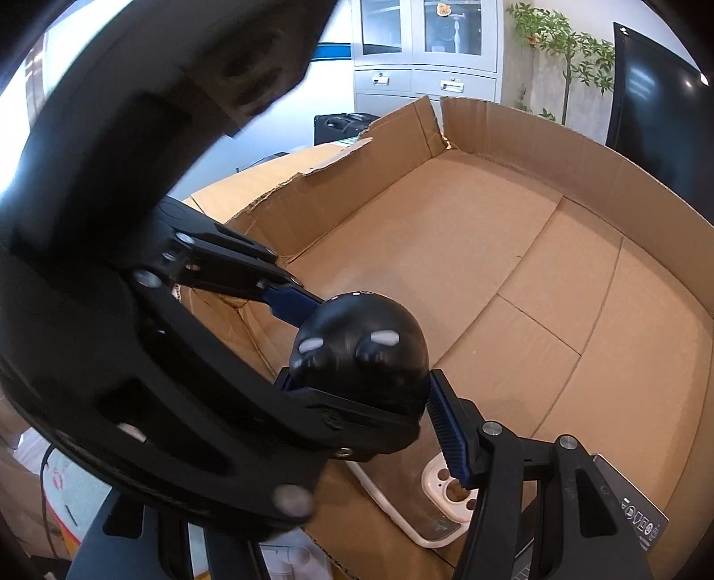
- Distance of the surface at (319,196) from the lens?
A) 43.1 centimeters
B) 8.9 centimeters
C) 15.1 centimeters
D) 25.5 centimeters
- D
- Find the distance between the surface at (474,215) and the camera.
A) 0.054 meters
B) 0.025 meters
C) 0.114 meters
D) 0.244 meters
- D
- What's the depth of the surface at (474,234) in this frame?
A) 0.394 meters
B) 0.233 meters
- B
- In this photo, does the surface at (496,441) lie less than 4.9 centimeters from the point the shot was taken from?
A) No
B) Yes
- A
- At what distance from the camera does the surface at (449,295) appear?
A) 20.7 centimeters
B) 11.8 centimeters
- A
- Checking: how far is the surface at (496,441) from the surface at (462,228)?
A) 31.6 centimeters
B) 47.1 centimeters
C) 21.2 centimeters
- C
